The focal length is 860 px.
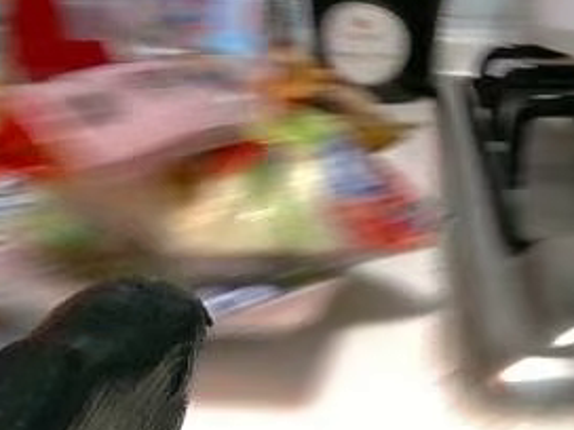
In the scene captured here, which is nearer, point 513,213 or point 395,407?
point 395,407

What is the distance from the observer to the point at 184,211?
7.47 inches

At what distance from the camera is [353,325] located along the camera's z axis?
220 mm

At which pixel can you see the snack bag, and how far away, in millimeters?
(216, 173), 202 millimeters

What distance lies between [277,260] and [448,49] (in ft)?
1.418

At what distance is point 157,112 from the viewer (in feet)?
0.651

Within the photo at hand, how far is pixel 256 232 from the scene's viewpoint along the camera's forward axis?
192mm

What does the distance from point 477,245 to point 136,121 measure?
100 millimetres

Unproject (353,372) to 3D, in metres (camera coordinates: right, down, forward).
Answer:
(0.016, 0.037, 0.200)

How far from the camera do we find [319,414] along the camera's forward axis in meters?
0.187

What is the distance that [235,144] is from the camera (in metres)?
0.211

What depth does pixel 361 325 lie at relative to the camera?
0.220 metres

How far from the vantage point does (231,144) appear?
8.29 inches

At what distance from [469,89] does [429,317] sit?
274 millimetres

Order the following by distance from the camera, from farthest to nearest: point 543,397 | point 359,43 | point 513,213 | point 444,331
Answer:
point 359,43, point 513,213, point 444,331, point 543,397

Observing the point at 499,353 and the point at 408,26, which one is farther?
the point at 408,26

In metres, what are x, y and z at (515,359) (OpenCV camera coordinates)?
(0.049, 0.031, 0.178)

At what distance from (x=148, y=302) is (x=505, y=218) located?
0.188 meters
